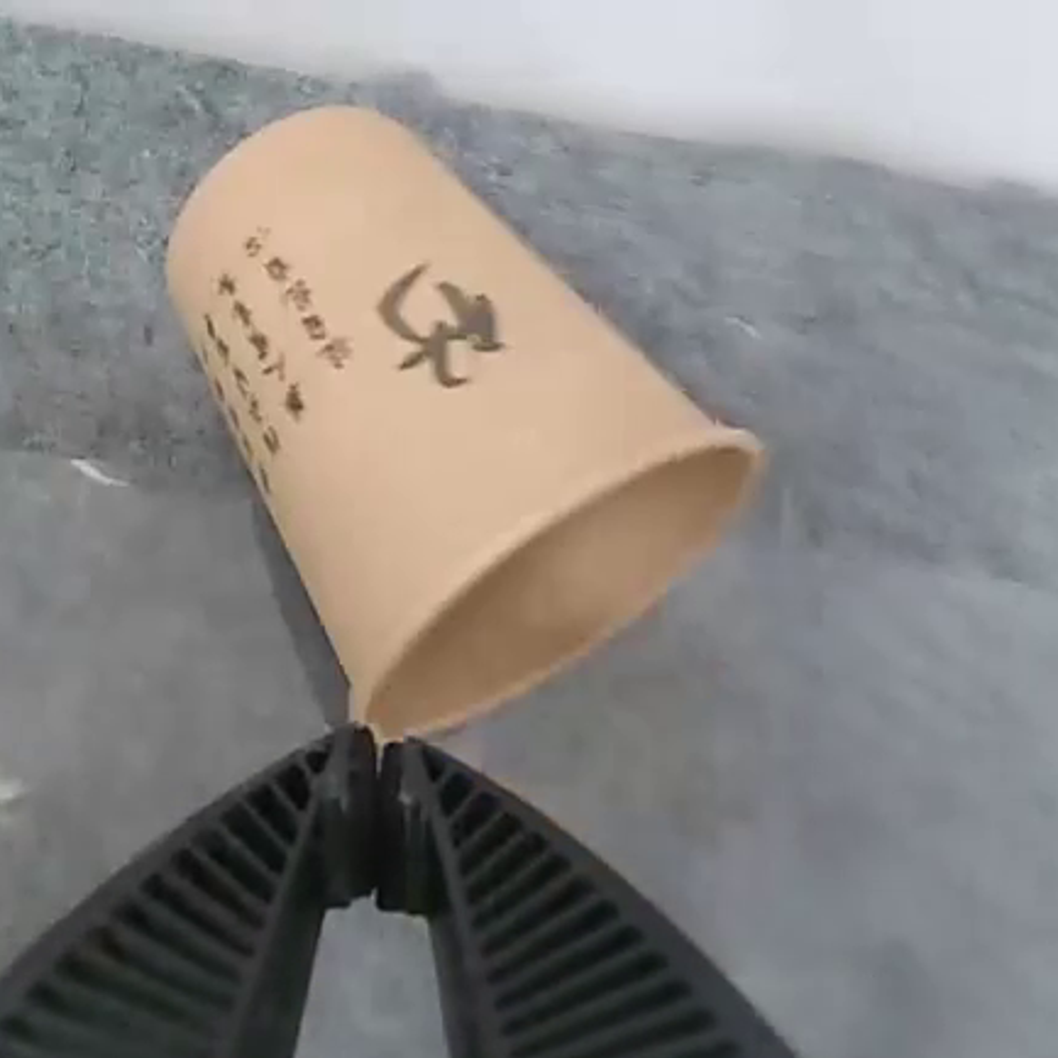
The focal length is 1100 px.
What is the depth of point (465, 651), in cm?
19.8
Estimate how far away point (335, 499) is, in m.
0.15
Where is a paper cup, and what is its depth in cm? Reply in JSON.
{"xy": [443, 441], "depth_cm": 14.4}
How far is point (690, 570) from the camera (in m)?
0.22
